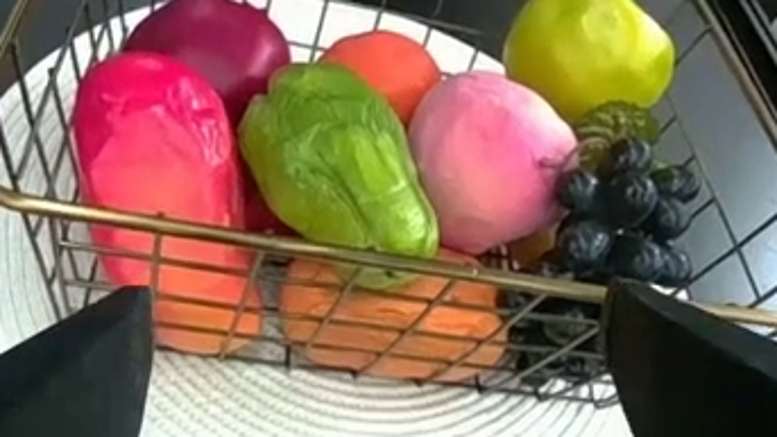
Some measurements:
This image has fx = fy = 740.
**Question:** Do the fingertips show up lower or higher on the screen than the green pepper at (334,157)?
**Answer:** lower

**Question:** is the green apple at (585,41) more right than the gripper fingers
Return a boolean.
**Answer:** true

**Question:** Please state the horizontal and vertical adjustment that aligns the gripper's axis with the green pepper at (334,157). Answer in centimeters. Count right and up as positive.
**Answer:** [-0.9, -2.3]

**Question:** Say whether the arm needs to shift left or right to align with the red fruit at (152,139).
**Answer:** left

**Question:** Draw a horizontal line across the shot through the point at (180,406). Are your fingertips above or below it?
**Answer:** above

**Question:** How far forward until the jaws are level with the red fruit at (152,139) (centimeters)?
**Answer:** 16.1

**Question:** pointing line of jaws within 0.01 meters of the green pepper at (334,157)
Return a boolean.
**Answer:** false

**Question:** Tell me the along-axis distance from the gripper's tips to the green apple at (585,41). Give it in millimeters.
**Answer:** 225

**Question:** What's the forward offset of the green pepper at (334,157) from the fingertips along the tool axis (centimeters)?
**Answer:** 15.6

